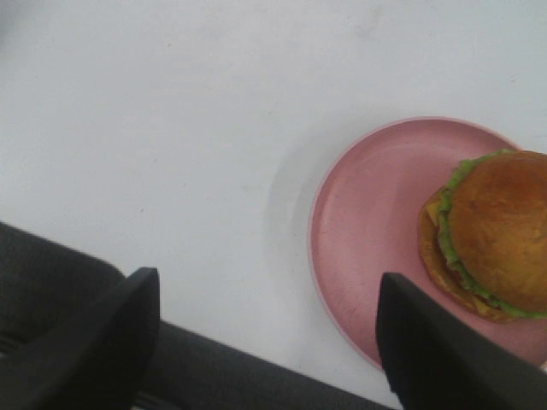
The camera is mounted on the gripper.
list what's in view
burger, pink plate, white surface, dark gripper fingers

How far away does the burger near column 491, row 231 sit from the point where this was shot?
Approx. 0.259 m

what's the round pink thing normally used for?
It's a plate, used for holding or serving food.

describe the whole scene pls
A burger with lettuce sits on a pink plate on a white surface, over at the right side of the view. Two dark gripper fingers come in from the bottom edge, and there's a dark area beyond the edge of the white surface at the lower left. The rest of the surface is mostly bare.

